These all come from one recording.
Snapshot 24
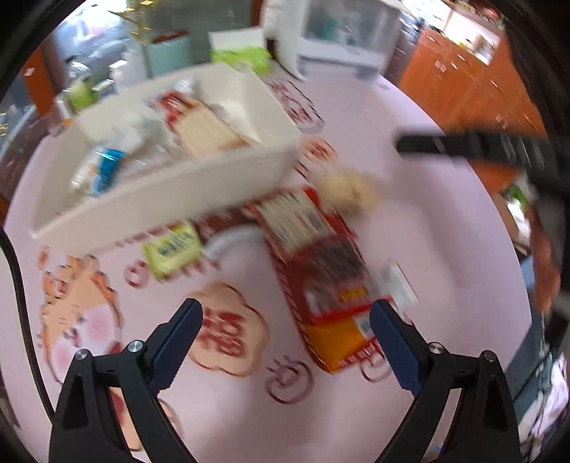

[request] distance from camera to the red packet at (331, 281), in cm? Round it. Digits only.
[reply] 20
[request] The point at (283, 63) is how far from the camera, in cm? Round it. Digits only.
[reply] 40
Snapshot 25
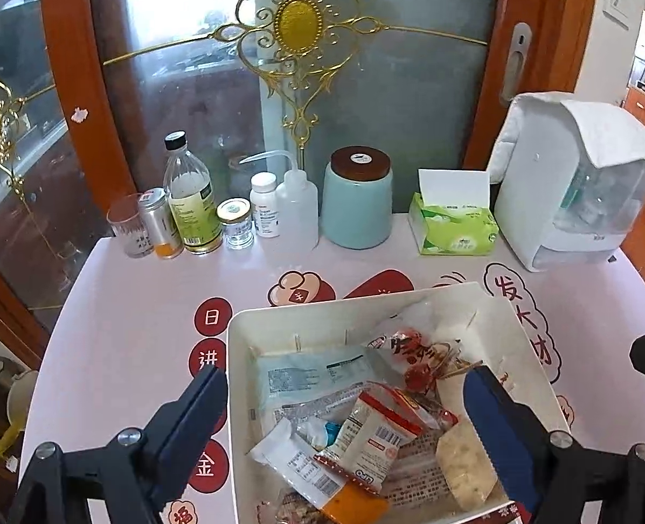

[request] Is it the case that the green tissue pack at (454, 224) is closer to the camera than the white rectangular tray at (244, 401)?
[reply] nope
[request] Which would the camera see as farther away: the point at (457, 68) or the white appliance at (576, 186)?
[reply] point at (457, 68)
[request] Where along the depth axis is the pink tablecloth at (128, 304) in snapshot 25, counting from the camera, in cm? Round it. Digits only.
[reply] 45
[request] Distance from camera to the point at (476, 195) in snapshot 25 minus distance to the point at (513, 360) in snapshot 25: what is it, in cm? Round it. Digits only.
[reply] 17
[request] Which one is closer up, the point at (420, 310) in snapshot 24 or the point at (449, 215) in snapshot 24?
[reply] point at (420, 310) in snapshot 24
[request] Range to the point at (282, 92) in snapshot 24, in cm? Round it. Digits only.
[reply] 37
